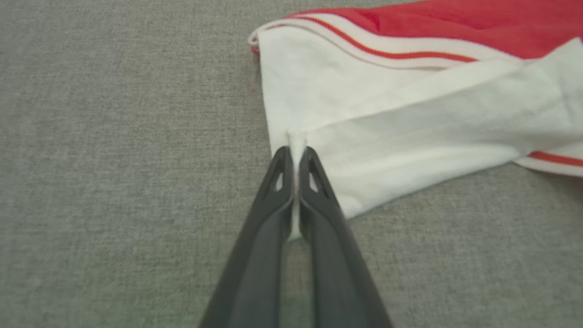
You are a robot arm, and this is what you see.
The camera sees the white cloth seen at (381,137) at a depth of 10.8 centimetres.
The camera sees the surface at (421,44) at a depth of 12.3 centimetres.
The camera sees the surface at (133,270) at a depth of 9.5 centimetres.
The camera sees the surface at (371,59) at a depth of 11.9 centimetres.
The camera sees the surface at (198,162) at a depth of 11.0 centimetres.
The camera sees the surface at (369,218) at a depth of 10.6 centimetres.
